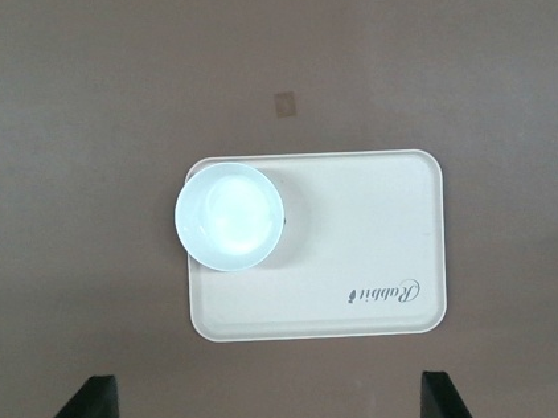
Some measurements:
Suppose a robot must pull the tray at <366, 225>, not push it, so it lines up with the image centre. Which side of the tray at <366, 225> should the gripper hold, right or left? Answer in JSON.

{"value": "left"}

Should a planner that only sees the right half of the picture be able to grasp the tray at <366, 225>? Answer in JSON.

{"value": "yes"}

